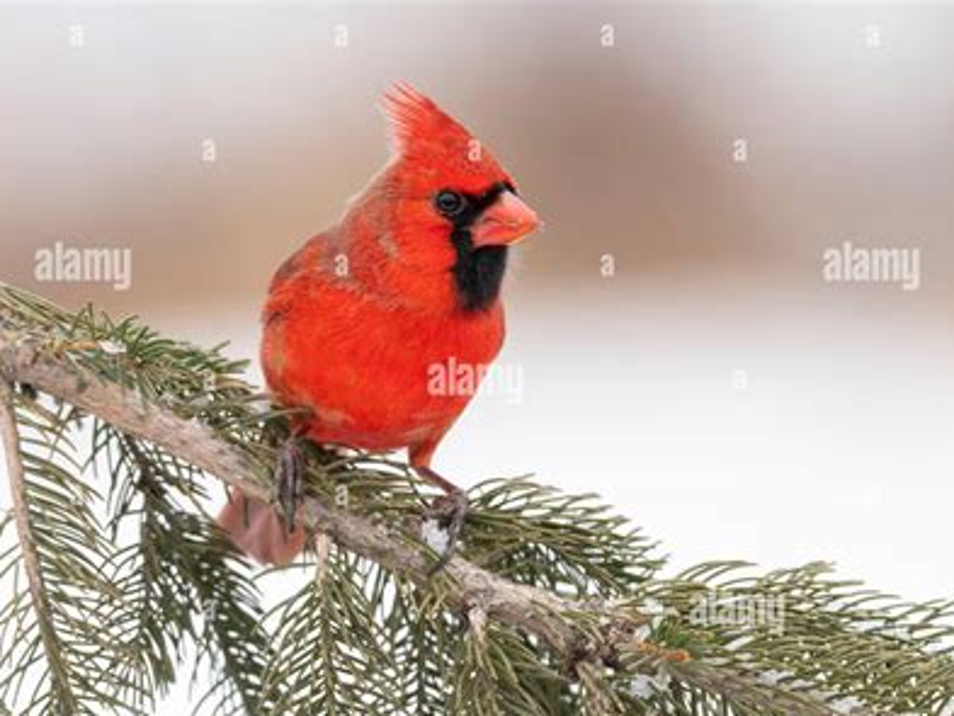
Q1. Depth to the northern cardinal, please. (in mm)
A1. About 694 mm from the camera.

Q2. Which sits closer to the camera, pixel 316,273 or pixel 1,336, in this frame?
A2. Pixel 1,336 is closer to the camera.

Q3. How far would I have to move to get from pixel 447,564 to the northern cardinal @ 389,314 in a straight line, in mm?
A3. It comes to 135 mm.

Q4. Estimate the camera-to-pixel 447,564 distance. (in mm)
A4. Roughly 580 mm from the viewpoint.

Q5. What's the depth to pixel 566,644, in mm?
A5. 559 mm from the camera.

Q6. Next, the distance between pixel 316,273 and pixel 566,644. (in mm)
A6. Around 196 mm, point to point.

